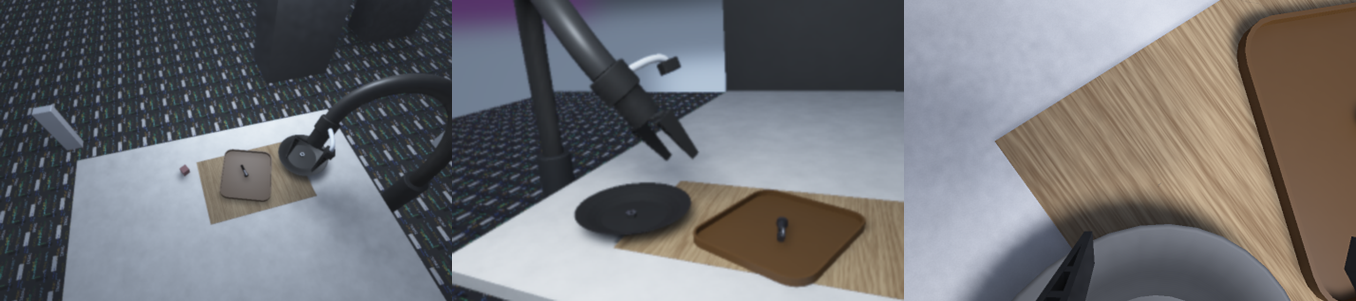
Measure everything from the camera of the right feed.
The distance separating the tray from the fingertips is nineteen centimetres.
